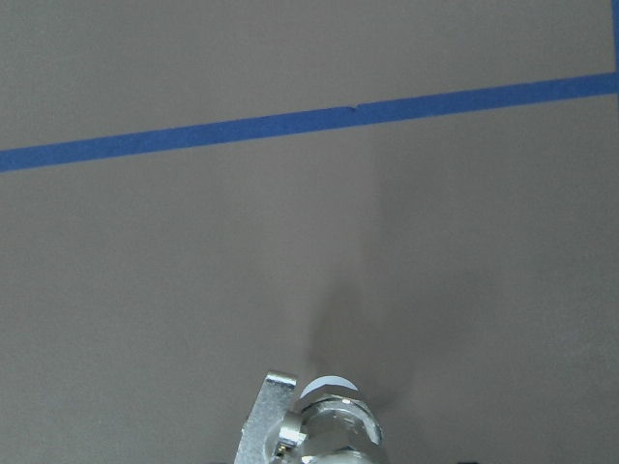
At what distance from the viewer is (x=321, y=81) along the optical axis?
0.712 ft

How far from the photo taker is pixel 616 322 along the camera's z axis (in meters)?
0.232

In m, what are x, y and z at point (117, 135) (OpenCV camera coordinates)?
(-0.093, -0.048, 0.216)

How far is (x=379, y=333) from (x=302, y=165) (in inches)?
3.68

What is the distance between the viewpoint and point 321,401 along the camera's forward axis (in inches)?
7.58

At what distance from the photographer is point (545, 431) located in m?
0.237

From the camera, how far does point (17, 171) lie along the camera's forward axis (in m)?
0.218

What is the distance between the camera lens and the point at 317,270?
0.226 meters

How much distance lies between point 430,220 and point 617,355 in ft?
0.403

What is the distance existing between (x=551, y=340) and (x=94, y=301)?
234 mm

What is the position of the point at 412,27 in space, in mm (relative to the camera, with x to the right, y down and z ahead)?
(49, -99, 215)

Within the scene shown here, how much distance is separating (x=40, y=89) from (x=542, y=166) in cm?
24.8

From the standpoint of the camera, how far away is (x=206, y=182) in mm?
220

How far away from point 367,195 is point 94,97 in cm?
14.0

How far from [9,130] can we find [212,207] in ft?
0.341

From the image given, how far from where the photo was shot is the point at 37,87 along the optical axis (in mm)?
214

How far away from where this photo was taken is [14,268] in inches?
8.75

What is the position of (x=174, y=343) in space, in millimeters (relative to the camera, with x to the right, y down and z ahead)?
(-68, 56, 228)
